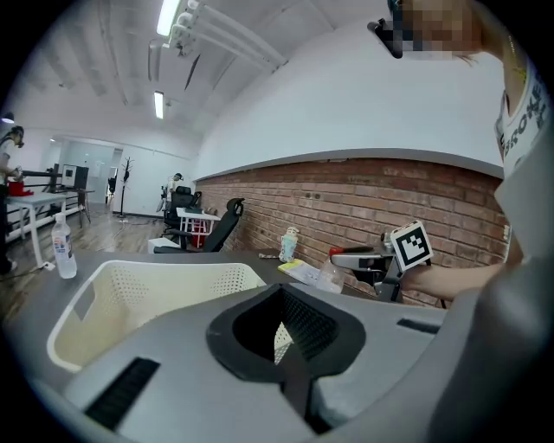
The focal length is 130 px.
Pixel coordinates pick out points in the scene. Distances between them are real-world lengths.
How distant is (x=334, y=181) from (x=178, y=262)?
915 millimetres

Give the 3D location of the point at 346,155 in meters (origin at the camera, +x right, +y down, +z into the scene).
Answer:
(0.369, -0.347, 0.609)

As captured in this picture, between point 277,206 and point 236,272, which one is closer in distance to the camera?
point 236,272

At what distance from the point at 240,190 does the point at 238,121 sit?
106.5 centimetres

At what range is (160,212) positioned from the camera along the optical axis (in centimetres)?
340.8

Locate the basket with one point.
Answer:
(131,304)

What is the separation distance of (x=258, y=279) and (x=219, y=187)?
213.7cm

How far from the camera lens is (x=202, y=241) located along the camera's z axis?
2.38m

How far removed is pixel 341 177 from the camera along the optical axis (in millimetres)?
697

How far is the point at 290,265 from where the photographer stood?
2.414ft

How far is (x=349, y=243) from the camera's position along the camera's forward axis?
639 mm

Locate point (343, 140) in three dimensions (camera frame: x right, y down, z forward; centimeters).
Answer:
(33.1, -40.2, 55.9)

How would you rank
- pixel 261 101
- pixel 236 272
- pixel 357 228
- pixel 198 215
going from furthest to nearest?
pixel 198 215 > pixel 261 101 > pixel 357 228 > pixel 236 272

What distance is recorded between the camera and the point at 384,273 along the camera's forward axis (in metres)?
0.20

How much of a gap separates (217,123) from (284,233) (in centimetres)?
323.5

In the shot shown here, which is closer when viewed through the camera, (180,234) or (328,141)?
(328,141)

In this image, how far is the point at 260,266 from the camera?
0.68 metres

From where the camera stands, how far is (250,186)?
1.37 meters
